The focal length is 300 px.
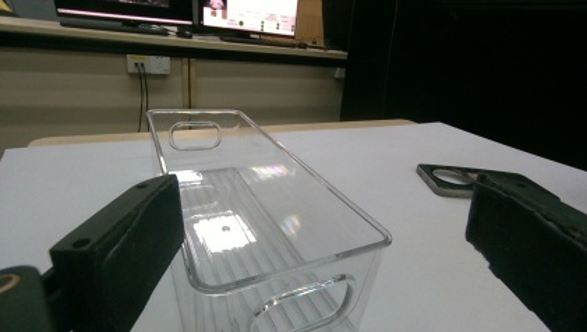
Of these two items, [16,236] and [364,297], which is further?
[16,236]

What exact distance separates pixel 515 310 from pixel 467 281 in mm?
33

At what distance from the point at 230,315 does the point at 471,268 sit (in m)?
0.219

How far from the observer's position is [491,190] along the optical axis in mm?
81

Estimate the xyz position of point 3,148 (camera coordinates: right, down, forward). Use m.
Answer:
(-1.148, -0.069, 1.194)

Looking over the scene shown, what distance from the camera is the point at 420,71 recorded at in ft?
5.096

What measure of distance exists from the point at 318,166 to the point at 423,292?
8.79 inches

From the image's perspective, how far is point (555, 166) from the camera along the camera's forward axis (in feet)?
1.708

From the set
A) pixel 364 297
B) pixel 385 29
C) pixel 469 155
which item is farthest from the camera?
pixel 385 29

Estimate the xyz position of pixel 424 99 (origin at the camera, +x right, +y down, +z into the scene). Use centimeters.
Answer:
(67.1, -33.9, 154.2)

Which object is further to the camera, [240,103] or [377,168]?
[240,103]

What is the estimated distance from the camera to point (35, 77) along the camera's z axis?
1.158 meters

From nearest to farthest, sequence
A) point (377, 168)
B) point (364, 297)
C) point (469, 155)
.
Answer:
point (364, 297)
point (377, 168)
point (469, 155)

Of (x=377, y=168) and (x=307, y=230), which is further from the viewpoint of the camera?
(x=377, y=168)

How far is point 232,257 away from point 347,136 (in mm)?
379

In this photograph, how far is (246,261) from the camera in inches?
9.18

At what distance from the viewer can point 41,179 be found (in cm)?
31.2

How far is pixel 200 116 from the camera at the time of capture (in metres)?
0.330

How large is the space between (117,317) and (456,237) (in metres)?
0.304

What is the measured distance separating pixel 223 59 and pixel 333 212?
3.596 ft

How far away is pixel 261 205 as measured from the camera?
304 millimetres

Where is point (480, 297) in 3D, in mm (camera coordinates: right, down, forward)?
(139, 98, 223)

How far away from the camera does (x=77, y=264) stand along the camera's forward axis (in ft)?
0.180
